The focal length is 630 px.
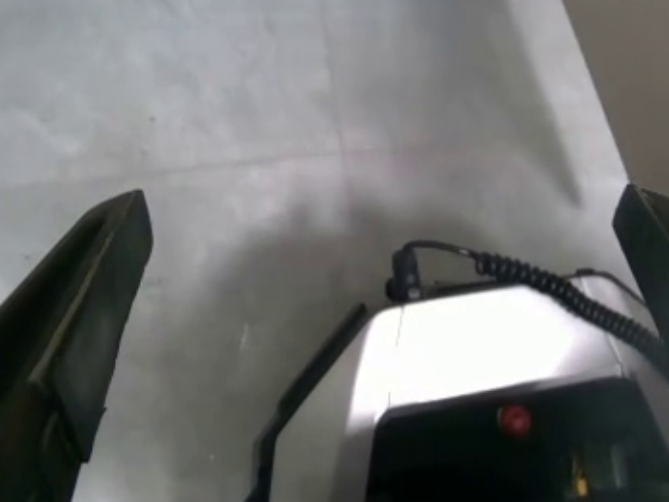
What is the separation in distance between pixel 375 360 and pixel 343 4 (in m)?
0.51

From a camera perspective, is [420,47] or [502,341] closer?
[502,341]

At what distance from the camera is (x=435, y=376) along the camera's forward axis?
54.7 centimetres

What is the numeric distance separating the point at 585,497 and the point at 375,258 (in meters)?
0.37

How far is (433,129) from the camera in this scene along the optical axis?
0.83 meters

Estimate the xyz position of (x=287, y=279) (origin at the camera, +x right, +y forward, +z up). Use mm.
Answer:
(-59, 783, -37)

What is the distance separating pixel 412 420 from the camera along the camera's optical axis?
1.778ft

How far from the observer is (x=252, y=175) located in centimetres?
78.6

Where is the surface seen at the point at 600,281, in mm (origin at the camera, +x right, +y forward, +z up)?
(246, 573, -29)

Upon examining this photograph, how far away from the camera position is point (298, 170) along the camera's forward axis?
796 millimetres

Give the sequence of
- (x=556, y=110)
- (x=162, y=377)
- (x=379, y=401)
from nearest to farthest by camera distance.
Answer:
(x=379, y=401)
(x=162, y=377)
(x=556, y=110)

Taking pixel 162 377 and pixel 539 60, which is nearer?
pixel 162 377

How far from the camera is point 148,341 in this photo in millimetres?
751

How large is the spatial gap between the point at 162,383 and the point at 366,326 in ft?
1.07

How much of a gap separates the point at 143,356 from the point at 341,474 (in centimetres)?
32.7

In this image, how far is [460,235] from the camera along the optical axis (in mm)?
819

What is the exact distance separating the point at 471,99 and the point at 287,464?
54.1 cm

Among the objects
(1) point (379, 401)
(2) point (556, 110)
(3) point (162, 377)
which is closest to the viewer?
(1) point (379, 401)

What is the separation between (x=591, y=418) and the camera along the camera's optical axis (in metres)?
0.57

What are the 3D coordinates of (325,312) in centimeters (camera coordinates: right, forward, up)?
(-1.1, 78.7, -7.9)

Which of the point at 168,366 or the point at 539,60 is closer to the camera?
the point at 168,366

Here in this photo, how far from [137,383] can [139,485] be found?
0.390ft

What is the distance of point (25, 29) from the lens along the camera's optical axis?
0.76 meters
